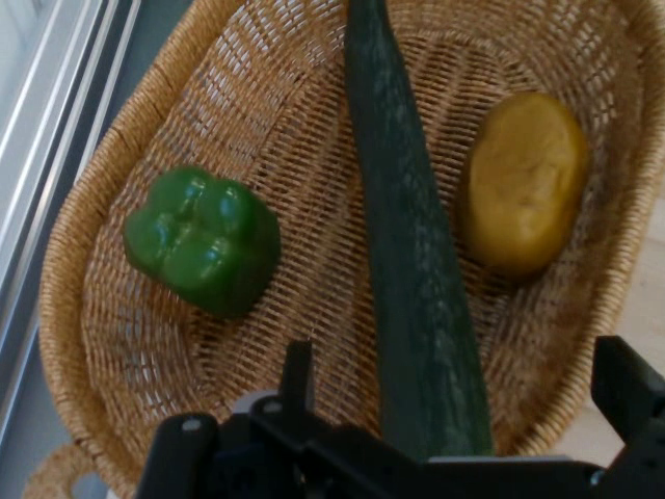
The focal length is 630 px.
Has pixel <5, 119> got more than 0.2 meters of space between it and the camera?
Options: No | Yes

Yes

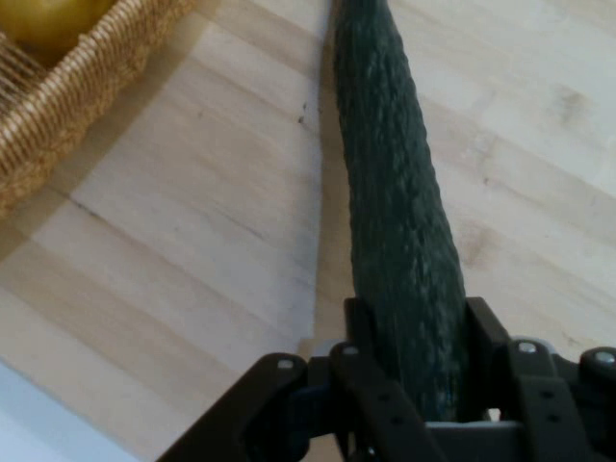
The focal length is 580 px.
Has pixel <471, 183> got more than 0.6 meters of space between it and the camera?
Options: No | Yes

No

